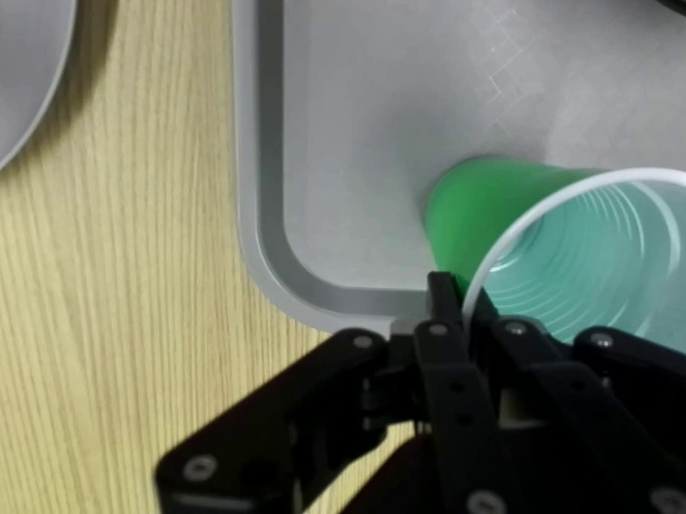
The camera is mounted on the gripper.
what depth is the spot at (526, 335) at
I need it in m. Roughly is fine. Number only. 0.12
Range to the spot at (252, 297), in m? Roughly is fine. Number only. 0.28
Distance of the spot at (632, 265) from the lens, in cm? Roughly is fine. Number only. 19
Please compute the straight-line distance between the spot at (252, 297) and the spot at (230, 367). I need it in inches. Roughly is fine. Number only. 2
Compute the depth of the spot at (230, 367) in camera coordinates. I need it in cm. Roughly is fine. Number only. 29
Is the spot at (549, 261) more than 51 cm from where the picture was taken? no
